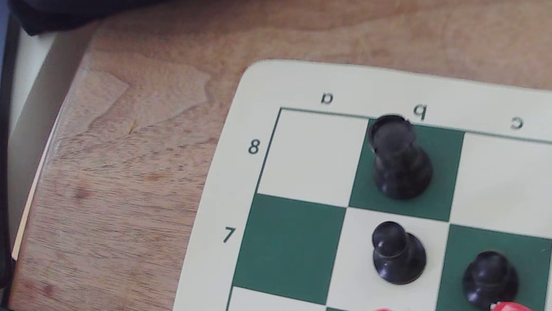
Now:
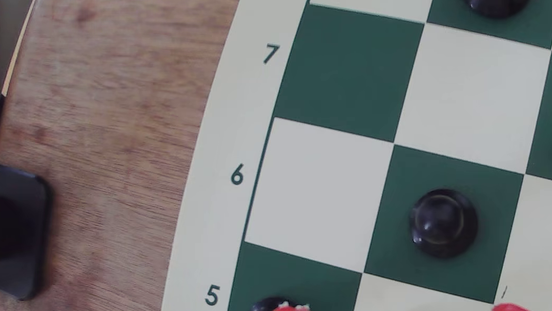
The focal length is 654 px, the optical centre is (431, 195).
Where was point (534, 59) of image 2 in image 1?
[436, 231]
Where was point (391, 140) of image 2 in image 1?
[324, 303]
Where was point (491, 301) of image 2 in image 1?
out of view
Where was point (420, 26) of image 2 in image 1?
[343, 210]
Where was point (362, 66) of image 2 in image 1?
[299, 244]
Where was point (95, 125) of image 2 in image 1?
[93, 287]
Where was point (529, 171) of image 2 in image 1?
out of view
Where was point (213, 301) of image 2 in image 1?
out of view
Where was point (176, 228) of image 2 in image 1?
out of view
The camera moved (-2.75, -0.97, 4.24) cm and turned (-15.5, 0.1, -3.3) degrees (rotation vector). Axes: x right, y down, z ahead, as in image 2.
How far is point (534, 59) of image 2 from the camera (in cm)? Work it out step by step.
Match in image 1: (436, 231)
Lens distortion: small
With the camera's turn undone = (436, 231) rotated by (15.5, -0.1, 3.3) degrees = (438, 52)
Parallax in x = 438 - 534 = -96 px
Pixels from centre = 438 - 431 = 7 px
Depth = (focal length * move right - pixels from centre * move ahead) / parallax = (654 * (-2.75) - 7 * 4.24) / (-96) = (-1798.5 - 29.68) / (-96) = -1828.18 / (-96) = 19.0 cm
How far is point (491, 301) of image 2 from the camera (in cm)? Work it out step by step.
Match in image 1: out of view, so can't triangulate
Estimated depth ~ 17.9 cm
